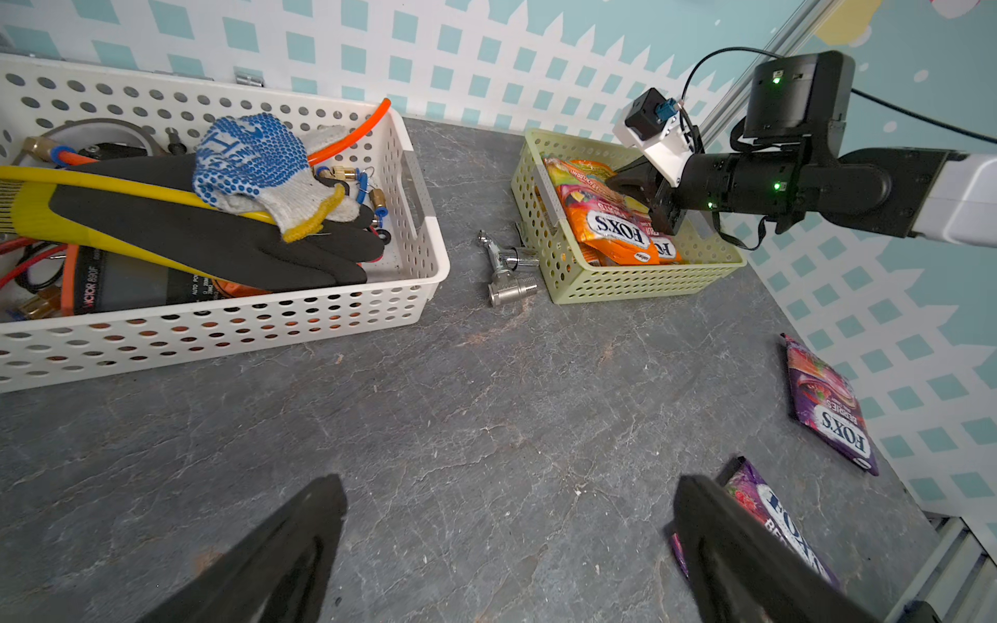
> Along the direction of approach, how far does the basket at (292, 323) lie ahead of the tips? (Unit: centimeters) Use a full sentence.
The basket at (292, 323) lies ahead of the gripper tips, along the gripper axis, by 16.5 cm.
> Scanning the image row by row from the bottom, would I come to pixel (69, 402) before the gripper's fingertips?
No.
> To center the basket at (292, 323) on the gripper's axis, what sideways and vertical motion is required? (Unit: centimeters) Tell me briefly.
Move 15.9 cm left and 4.4 cm down.
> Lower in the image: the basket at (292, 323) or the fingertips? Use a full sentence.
The fingertips are lower in the image.
